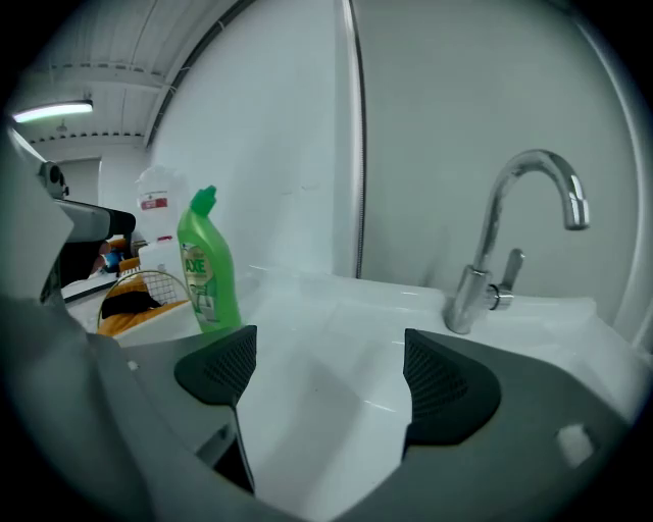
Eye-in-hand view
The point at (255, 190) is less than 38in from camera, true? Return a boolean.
True
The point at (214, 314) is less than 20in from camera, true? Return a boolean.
True
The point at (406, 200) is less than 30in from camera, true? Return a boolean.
True
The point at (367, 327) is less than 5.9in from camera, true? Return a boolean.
False
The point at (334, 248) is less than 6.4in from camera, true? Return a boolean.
False
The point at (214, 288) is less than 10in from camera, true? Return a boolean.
True
